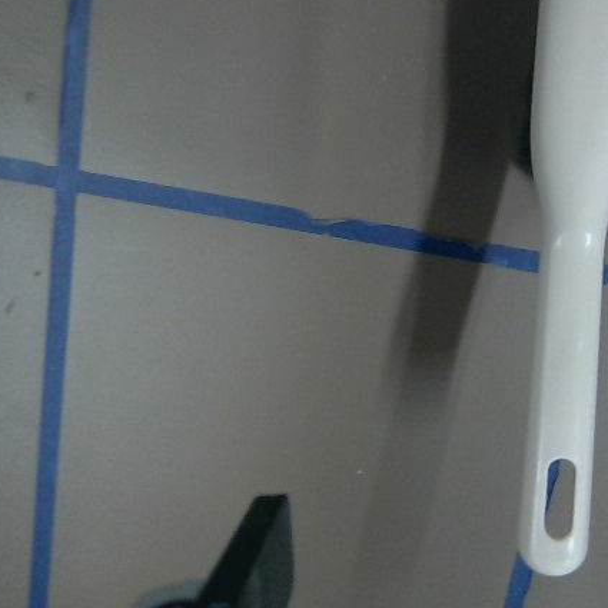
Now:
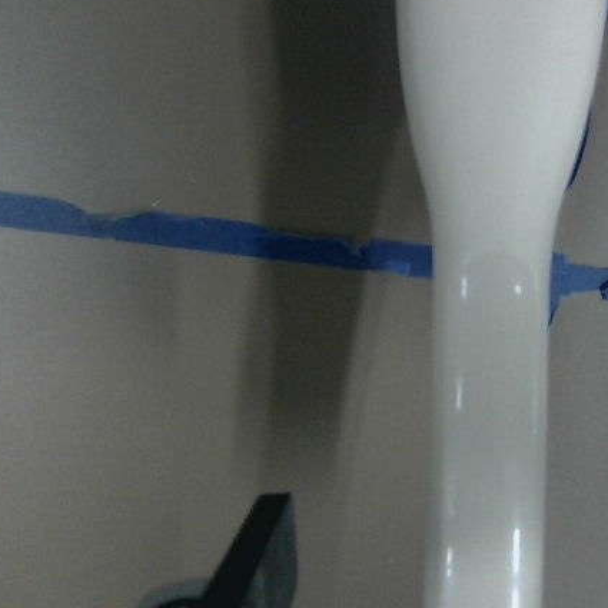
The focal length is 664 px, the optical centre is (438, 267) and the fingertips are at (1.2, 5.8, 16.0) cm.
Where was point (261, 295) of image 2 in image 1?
[413, 276]
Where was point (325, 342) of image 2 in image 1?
[449, 310]
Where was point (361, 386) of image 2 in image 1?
[469, 343]
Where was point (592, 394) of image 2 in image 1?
out of view
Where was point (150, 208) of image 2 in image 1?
[354, 216]
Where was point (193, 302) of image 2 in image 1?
[371, 278]
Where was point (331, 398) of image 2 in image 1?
[449, 350]
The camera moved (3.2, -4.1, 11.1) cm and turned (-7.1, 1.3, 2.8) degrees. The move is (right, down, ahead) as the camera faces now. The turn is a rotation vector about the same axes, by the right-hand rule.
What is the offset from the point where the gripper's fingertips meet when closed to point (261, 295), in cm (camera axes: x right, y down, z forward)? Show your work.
Same point in image 1: (413, 276)
Lens distortion: small
Corrected for the turn = (413, 276) rotated by (7.1, -1.3, -2.8) degrees = (396, 195)
Shift in x = 396 - 261 = 135 px
Pixels from centre = 396 - 438 = -42 px
Depth = (focal length × move right - pixels from centre × move ahead) / shift = (664 × 3.2 - (-42) × 11.1) / 135 = (2124.8 - (-466.2)) / 135 = 2591 / 135 = 19.2 cm
Right of the camera = (x - centre x) × depth / focal length = (261 - 438) × 19.2 / 664 = -5.1 cm
Down from the camera = (y - centre y) × depth / focal length = (295 - 267) × 19.2 / 664 = 0.8 cm
From the fingertips = (right, down, depth) - fingertips = (-5.1, 0.8, 19.2) - (1.2, 5.8, 16.0) = (-6.3, -5.0, 3.2) cm
Between the fingers? no
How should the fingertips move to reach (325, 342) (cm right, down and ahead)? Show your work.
Same point in image 1: (449, 310)
Lens distortion: small
Corrected for the turn = (449, 310) rotated by (7.1, -1.3, -2.8) degrees = (434, 227)
Shift in y = 227 - 342 = -115 px
Pixels from centre = 227 - 267 = -40 px
Depth = (focal length × move down - pixels from centre × move ahead) / shift = (664 × (-4.1) - (-40) × 11.1) / (-115) = (-2722.4 - (-444)) / (-115) = -2278.4 / (-115) = 19.8 cm
Right of the camera = (x - centre x) × depth / focal length = (325 - 438) × 19.8 / 664 = -3.4 cm
Down from the camera = (y - centre y) × depth / focal length = (342 - 267) × 19.8 / 664 = 2.2 cm
From the fingertips = (right, down, depth) - fingertips = (-3.4, 2.2, 19.8) - (1.2, 5.8, 16.0) = (-4.6, -3.6, 3.8) cm
Between the fingers? no
